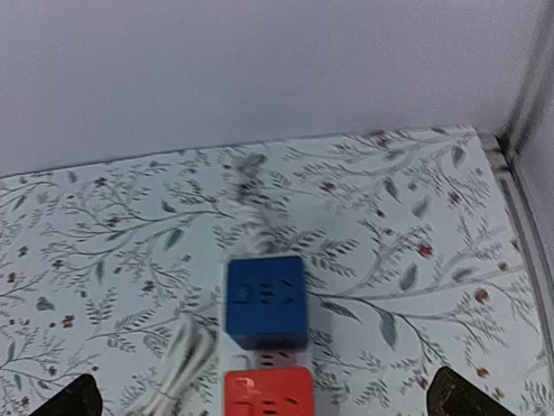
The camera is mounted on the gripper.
Question: Does the spot at pixel [53, 183] lie farther from the camera than the spot at pixel [76, 104]? True or false?
Answer: true

Question: Depth to the spot at pixel [155, 126], please. I need it in inches. Roughly is fine.
Answer: 18 in

Question: Looking at this photo, what's the depth of the spot at pixel [500, 159]? I need it in inches. Roughly is fine.
Answer: 17 in

Question: For this image, determine the depth of the spot at pixel [260, 88]. I need it in inches. Roughly is fine.
Answer: 16 in

